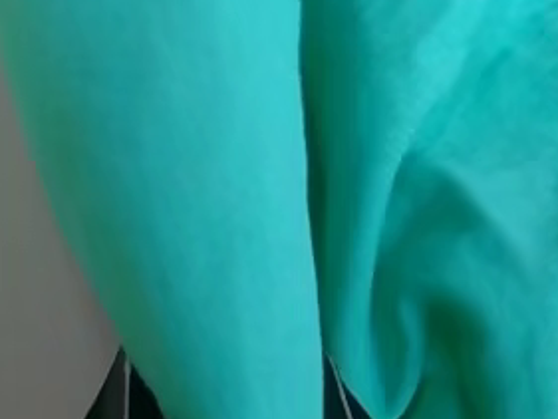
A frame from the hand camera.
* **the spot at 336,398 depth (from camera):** 66 mm
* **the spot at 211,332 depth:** 63 mm
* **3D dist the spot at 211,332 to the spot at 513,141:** 57 mm
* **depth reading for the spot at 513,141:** 105 mm
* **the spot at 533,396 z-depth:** 99 mm
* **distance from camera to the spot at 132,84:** 63 mm
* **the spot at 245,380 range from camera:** 63 mm
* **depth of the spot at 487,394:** 98 mm
